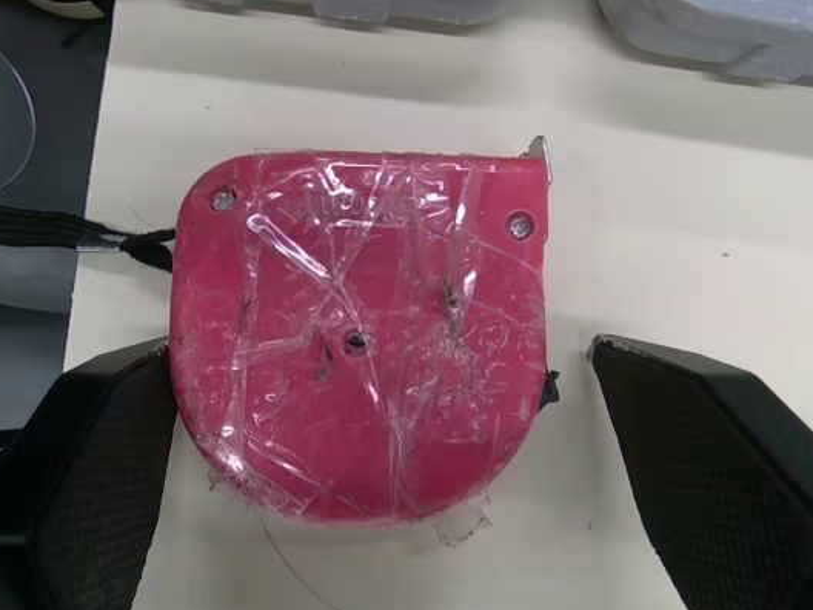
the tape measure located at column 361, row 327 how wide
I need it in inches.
Around 2.1 inches, I'd say.

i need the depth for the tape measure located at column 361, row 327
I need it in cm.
It's 8.6 centimetres away.

